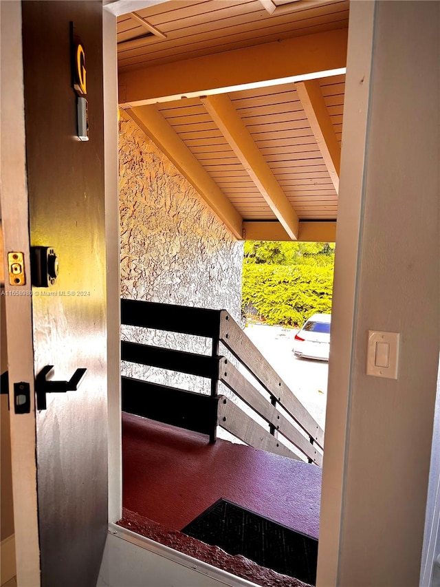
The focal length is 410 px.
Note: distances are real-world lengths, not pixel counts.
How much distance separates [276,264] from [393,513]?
10058 millimetres

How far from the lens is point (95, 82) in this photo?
128 cm

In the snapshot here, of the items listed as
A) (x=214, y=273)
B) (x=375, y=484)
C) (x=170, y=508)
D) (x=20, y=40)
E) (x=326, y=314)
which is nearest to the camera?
(x=20, y=40)

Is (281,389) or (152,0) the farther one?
(281,389)

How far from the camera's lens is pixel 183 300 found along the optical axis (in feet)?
14.4

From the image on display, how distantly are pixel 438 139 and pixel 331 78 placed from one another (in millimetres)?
1923

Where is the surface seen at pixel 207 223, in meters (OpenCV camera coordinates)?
(-0.14, -0.77, 4.56)

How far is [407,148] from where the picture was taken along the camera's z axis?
972mm

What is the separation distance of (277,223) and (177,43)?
2432 mm

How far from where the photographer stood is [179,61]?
8.75ft

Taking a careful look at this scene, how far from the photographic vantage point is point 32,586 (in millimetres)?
1034

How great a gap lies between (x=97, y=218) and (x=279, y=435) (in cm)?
504

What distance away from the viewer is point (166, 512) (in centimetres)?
184

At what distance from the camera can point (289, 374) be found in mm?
7625

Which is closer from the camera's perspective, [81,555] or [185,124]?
[81,555]

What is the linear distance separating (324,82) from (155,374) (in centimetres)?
283

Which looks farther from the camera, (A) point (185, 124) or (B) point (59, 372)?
(A) point (185, 124)

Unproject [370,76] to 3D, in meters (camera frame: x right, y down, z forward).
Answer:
(0.36, -0.53, 1.00)

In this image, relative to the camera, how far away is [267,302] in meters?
11.2

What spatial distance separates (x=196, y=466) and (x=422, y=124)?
1.96 m

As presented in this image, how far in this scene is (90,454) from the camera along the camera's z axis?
1.33m

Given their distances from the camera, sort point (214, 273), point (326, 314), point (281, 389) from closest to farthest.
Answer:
point (281, 389)
point (214, 273)
point (326, 314)

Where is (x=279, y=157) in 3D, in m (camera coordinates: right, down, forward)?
(0.51, -1.17, 3.55)
